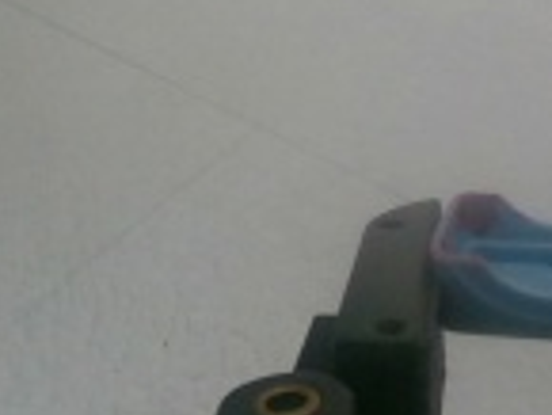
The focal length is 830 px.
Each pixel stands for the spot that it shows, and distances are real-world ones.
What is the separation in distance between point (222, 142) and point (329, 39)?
0.049 metres

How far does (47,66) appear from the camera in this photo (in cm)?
22.4

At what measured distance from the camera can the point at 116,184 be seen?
0.193 meters

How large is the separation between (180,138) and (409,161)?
2.09 inches

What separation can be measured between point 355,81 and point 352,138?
2.2 cm

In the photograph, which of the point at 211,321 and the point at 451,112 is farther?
the point at 451,112

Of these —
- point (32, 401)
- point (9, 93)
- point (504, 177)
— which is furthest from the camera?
point (9, 93)

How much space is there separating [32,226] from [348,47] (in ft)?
0.302

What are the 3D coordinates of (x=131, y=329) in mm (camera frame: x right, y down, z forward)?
(-26, 23, 165)

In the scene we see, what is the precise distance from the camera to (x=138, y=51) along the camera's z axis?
22.7 centimetres

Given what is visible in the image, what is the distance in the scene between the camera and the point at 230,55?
0.225m

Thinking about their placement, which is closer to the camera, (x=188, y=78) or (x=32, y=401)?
(x=32, y=401)

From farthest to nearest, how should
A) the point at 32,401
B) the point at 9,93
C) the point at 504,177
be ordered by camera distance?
1. the point at 9,93
2. the point at 504,177
3. the point at 32,401

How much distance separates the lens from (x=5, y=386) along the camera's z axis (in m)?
0.158

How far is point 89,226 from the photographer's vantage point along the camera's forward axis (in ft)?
0.604

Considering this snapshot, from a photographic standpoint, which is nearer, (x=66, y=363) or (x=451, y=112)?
(x=66, y=363)

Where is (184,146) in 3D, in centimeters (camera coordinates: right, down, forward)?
(-2.0, -1.4, 20.1)

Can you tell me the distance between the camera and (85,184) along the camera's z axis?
19.3cm

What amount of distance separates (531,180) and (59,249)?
0.102 meters

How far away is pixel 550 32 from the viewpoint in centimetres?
22.8

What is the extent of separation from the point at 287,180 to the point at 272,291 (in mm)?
32

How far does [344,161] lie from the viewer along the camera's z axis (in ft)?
0.637

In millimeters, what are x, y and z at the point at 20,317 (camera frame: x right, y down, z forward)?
(-46, 21, 169)
